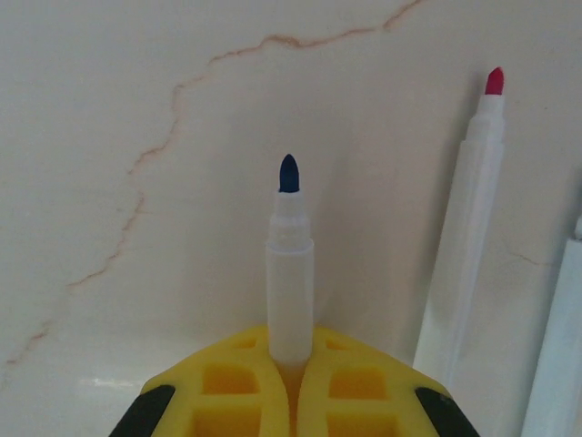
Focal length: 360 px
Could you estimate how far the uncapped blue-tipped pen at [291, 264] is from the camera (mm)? 69 millimeters.
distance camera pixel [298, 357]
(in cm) 7 centimeters.
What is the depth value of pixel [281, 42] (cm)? 8 centimeters.
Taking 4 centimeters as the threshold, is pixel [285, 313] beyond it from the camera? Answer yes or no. Yes.
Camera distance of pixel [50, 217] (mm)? 87 millimeters.
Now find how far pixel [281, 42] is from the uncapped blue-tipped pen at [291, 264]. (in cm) 5 centimeters.
